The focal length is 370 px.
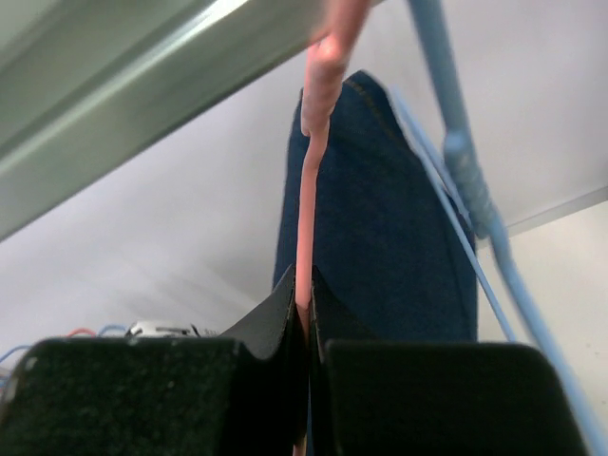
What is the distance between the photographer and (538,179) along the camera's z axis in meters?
0.491

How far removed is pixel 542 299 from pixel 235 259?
40.5cm

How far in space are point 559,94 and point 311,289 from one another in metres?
0.433

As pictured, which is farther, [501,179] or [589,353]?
[501,179]

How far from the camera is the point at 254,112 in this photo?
380 millimetres

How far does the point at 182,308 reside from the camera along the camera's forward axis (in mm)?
602

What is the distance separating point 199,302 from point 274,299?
0.522 m

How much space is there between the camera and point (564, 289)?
449 mm

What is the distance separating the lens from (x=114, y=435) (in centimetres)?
3.0

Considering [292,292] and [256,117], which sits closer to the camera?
[292,292]

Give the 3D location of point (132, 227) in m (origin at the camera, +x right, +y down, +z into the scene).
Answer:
(-0.224, -0.004, 0.471)

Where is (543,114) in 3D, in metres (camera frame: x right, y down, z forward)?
(0.271, -0.133, 0.422)

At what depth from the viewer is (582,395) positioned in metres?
0.374

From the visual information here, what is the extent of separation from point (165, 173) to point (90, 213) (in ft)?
0.377

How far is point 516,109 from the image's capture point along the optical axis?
0.413 meters

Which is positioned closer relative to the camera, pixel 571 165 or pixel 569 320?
pixel 569 320

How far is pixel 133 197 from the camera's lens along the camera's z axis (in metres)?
0.437
